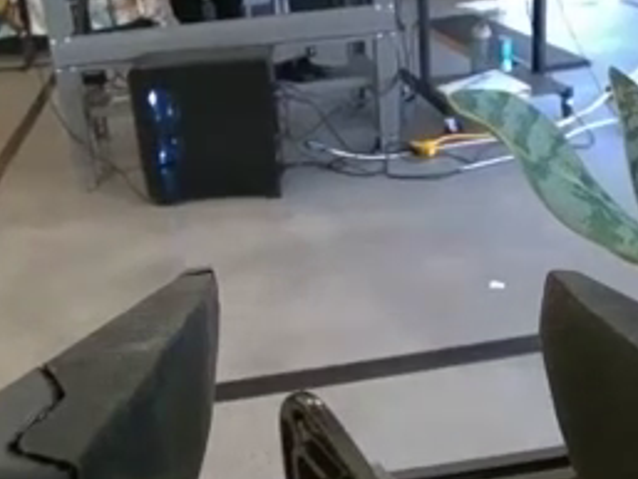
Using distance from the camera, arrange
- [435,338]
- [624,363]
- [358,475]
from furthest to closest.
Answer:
1. [435,338]
2. [358,475]
3. [624,363]

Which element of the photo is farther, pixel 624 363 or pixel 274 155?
pixel 274 155

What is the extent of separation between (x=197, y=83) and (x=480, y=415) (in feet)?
5.11

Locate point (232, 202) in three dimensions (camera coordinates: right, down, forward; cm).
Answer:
(-31.5, -13.9, 291.5)

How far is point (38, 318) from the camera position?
231.3 cm

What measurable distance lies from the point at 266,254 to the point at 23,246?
876 millimetres

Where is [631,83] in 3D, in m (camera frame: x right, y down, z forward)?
(0.086, -0.043, 0.218)

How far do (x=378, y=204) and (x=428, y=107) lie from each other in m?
0.82

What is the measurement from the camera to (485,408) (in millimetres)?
1817

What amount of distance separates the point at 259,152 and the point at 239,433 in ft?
4.32

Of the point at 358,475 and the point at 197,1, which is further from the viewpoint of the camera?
the point at 197,1

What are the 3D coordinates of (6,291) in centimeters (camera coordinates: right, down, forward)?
(-96.2, 15.7, 248.0)

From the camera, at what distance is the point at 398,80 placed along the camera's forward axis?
3.10m

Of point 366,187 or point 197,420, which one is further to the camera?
point 366,187

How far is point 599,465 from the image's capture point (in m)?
0.09

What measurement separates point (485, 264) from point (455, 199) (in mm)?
448

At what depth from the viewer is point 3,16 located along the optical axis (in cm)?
492.9

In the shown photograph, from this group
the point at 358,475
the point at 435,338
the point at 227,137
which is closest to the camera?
the point at 358,475

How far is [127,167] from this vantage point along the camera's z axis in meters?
3.31

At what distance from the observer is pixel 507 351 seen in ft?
6.54

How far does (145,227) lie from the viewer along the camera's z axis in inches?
109.93

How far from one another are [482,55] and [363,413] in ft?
7.25

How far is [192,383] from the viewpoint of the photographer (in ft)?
0.30
